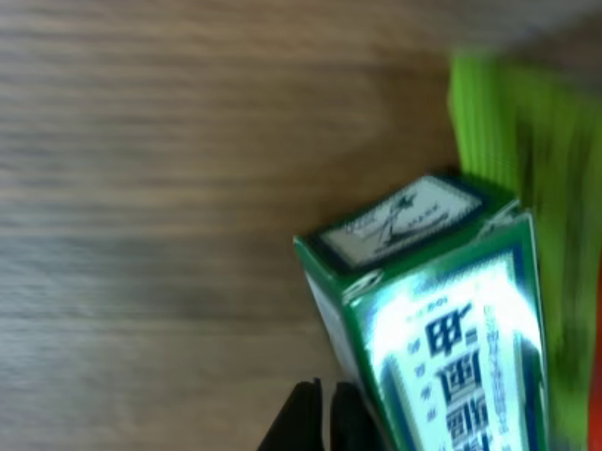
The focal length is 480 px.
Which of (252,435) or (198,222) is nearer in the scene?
(198,222)

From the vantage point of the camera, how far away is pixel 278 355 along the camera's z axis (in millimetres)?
110

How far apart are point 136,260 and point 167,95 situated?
0.034 meters

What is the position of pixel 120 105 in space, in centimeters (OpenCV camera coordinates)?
(-3.1, -2.0, 8.3)

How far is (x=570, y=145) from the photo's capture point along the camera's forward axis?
8.0cm

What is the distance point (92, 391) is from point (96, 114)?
63 millimetres

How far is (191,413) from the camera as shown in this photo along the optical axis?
0.378 feet

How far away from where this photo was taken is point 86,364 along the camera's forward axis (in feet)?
0.349

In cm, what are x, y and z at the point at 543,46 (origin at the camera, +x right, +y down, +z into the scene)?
(4.4, -3.2, 8.4)

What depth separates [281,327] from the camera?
0.106m

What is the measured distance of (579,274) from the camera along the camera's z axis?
0.270ft

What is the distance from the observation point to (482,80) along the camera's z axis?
0.270 ft

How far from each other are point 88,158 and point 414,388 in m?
0.069

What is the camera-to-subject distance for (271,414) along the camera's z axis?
0.386 feet

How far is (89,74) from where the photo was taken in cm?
8.1

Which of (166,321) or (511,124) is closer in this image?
(511,124)

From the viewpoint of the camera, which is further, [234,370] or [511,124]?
[234,370]

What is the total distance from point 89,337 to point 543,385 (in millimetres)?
91

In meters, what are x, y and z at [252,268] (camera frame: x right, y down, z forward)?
(-0.010, 0.009, 0.099)

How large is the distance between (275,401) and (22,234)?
66 millimetres

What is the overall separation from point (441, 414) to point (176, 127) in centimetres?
6.9
